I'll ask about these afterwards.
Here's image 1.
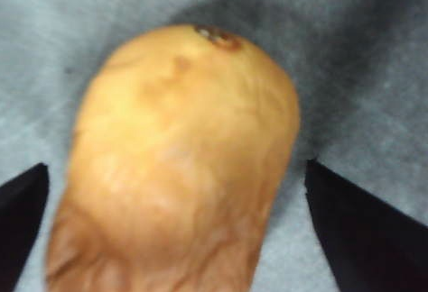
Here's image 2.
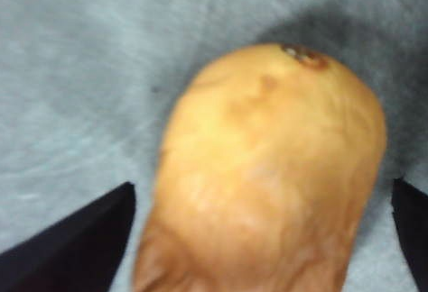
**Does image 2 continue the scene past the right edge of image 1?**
no

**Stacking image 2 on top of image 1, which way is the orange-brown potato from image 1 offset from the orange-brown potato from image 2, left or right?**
left

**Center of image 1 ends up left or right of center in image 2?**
right

